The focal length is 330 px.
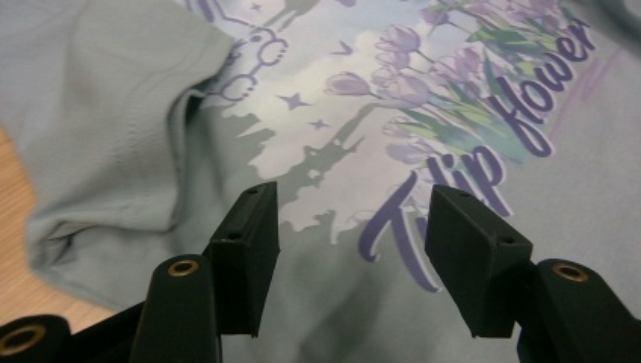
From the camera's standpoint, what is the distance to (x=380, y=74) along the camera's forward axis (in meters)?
0.174

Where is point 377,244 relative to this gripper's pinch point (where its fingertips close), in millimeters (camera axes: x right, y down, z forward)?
(13, 19, 23)

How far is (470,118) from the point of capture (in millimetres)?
163

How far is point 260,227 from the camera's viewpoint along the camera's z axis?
81 mm

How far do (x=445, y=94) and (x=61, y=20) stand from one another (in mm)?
228

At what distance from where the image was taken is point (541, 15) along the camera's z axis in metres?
0.196

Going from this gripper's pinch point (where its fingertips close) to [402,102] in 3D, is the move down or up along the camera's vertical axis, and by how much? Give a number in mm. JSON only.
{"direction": "up", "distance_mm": 47}

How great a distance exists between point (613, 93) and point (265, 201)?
0.642 ft

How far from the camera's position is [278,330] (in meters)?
0.121

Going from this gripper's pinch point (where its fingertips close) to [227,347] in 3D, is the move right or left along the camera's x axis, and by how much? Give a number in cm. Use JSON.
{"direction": "left", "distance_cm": 3.8}

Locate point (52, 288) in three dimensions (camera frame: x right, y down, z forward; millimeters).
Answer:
(-105, 42, 127)

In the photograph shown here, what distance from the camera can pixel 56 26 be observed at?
193mm

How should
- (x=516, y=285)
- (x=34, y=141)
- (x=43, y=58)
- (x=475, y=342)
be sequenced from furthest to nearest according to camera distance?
(x=43, y=58) > (x=34, y=141) > (x=475, y=342) > (x=516, y=285)

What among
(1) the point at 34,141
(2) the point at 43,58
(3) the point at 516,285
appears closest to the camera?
(3) the point at 516,285

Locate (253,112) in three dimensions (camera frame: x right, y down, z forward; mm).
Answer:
(-33, -34, 162)

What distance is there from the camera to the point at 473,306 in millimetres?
75

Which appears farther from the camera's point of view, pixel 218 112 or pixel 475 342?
pixel 218 112

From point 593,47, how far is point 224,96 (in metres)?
0.209

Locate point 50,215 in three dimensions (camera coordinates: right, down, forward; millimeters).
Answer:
(-109, 14, 132)

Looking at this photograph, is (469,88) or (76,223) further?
(469,88)

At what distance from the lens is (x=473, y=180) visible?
0.149 metres

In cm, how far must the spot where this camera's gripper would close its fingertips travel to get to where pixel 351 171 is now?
4.0

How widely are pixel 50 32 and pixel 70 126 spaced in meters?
0.086

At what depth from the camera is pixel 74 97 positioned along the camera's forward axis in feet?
0.502

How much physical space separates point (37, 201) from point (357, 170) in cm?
13.7

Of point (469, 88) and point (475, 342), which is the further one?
point (469, 88)
